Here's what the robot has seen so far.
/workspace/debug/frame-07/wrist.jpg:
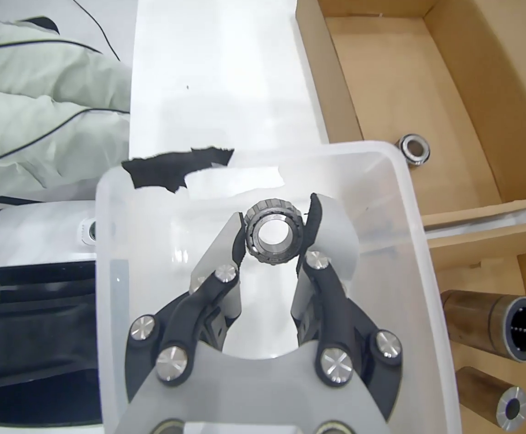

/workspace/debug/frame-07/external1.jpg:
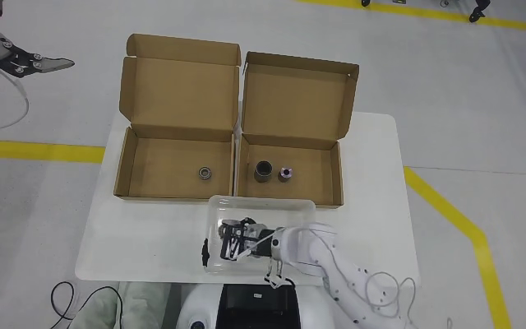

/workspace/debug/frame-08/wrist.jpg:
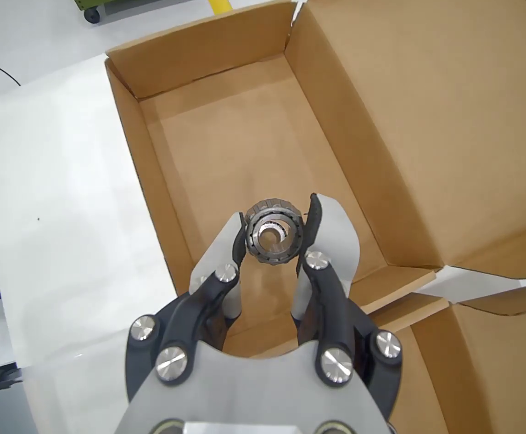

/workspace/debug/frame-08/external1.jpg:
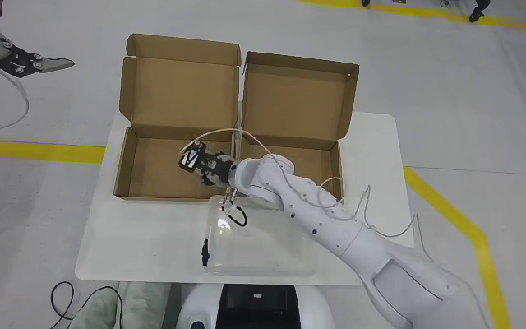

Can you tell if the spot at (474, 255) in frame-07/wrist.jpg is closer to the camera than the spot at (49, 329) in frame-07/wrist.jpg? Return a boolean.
True
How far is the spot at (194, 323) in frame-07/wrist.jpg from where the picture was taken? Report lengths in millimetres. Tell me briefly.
Estimated at 70 millimeters.
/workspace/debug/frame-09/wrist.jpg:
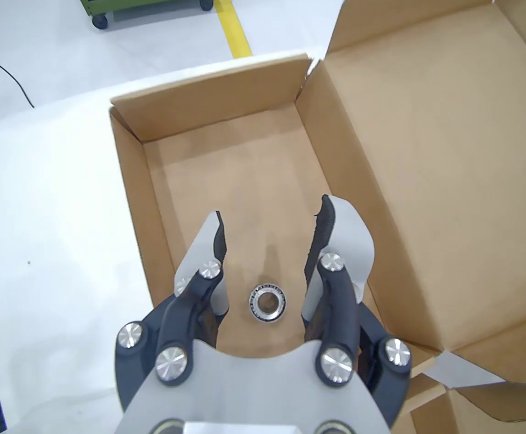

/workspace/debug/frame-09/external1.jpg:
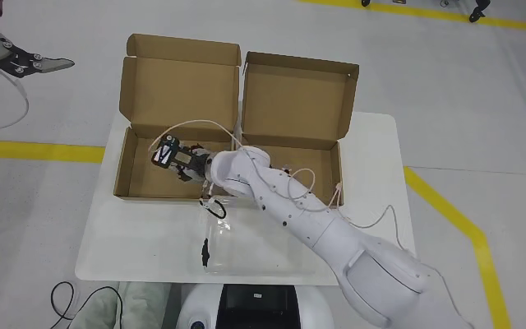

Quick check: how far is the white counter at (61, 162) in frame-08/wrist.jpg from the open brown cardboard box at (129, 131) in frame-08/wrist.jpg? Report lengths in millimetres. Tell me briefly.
Roughly 132 millimeters in a straight line.
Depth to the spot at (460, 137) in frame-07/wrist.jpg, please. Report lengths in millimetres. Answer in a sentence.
The spot at (460, 137) in frame-07/wrist.jpg sits about 253 millimeters away.
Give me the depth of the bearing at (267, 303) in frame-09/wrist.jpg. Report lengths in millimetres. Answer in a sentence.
It's about 225 millimeters away.
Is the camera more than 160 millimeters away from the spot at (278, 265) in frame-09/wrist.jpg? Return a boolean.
True
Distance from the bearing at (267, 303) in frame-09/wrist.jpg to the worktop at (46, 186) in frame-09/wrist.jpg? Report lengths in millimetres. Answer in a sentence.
They're about 288 millimeters apart.
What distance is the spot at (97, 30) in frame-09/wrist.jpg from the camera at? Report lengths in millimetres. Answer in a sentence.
It's roughly 948 millimeters from the lens.
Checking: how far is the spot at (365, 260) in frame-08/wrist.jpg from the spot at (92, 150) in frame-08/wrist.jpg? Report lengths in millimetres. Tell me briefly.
About 343 millimeters apart.
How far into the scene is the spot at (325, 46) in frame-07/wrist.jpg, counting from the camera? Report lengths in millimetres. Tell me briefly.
216 millimeters or so.
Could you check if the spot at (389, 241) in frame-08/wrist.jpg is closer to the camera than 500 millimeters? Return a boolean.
True
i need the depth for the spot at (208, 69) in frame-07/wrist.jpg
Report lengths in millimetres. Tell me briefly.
264 millimeters.
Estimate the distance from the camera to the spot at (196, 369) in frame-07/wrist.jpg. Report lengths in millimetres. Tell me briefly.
Looks like 59 millimeters.
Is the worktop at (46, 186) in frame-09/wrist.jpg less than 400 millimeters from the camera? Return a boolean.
True
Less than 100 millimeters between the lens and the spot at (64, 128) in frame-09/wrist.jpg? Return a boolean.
False
